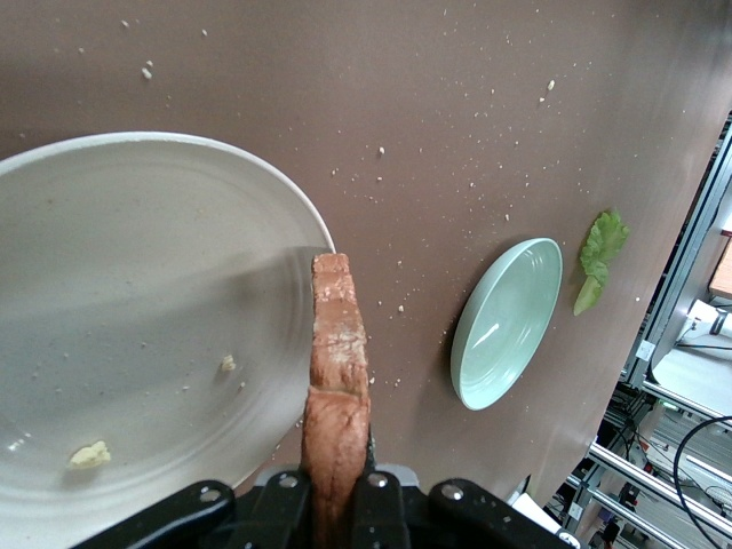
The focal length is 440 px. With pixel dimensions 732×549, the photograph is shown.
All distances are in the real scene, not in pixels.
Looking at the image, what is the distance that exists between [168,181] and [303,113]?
0.082 metres

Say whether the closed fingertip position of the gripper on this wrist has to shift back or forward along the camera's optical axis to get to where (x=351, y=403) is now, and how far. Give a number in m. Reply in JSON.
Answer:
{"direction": "back", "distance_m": 0.036}

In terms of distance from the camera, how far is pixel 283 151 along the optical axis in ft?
0.750

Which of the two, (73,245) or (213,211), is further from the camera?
(213,211)

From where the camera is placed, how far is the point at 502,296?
1.556ft

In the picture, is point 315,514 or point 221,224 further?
point 221,224

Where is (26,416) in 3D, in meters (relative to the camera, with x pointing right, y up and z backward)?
(-0.139, -0.056, -0.178)

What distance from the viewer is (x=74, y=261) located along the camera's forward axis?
0.559 feet

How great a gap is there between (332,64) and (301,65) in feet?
0.065

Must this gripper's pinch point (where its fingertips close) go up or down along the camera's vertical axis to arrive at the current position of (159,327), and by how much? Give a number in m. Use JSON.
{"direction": "up", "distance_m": 0.040}

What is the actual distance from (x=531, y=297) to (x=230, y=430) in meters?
0.386

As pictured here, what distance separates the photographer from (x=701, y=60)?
0.729 m

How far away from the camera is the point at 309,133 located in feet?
0.775

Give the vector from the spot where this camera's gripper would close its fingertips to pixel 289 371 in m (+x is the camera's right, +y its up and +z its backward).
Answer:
(-0.038, 0.007, -0.103)

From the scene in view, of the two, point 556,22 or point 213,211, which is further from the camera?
point 556,22

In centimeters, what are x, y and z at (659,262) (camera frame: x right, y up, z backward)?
(74.4, 4.3, -113.0)

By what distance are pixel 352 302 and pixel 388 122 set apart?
148 mm

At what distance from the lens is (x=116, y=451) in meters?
0.212

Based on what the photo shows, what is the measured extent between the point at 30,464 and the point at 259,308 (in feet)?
0.386

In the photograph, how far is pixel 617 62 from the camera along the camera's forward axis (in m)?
0.487

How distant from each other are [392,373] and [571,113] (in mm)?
319

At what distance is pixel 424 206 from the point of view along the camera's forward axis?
0.331 meters

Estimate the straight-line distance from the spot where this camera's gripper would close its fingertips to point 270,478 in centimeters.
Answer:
4.8

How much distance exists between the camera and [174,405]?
0.226 meters

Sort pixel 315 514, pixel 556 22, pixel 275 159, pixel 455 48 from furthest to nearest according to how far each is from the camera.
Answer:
pixel 556 22 > pixel 455 48 > pixel 275 159 > pixel 315 514

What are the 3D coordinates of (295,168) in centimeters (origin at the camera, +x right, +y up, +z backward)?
(-4.0, 5.9, -23.7)

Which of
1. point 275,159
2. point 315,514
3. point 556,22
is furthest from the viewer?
point 556,22
